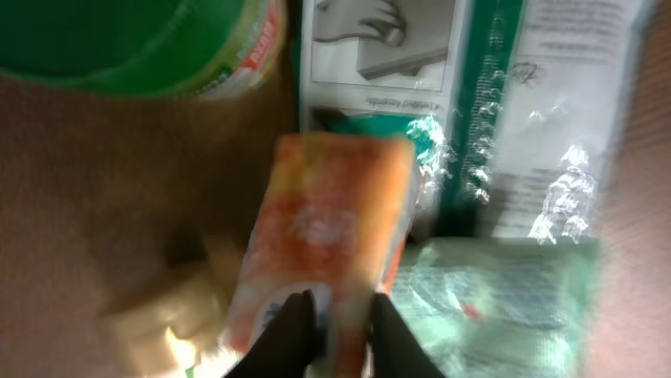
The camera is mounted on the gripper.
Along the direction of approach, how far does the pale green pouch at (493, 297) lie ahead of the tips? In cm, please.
Something like 2.4cm.
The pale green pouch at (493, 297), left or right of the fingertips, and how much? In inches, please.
2.3in to the right or so.
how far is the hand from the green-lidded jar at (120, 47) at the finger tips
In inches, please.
Distance is 3.2in.
